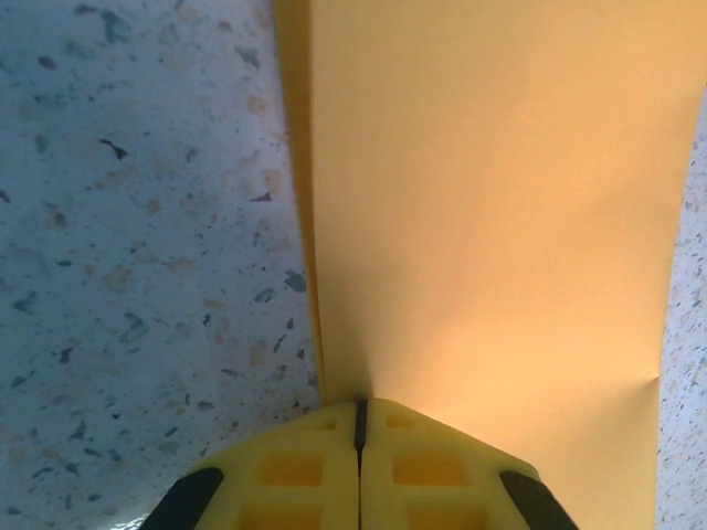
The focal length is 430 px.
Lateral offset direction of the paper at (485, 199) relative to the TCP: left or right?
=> Right.
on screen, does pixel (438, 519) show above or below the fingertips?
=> Below.
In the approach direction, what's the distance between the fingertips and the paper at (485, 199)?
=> 14 mm.
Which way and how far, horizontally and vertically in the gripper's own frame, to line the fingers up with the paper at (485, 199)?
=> 24 mm to the right / 46 mm up.
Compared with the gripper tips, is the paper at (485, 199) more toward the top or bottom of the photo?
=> Top.
